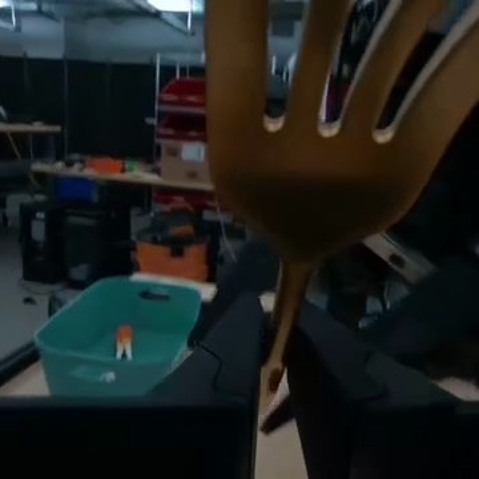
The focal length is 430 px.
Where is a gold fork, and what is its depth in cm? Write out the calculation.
Location: (321, 181)
Edges: (206, 44), (414, 200)
Size in pixels = √((414 − 206)² + (200 − 44)²) = 260 px
Actual size ≈ 4.3 cm
Distance = focal length × actual size / size in pixels = 430 × 4.3 / 260 = 7.1 cm
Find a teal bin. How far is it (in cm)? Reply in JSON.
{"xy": [152, 306], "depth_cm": 59.2}
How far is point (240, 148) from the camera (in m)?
0.071
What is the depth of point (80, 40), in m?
4.665
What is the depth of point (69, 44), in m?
4.647
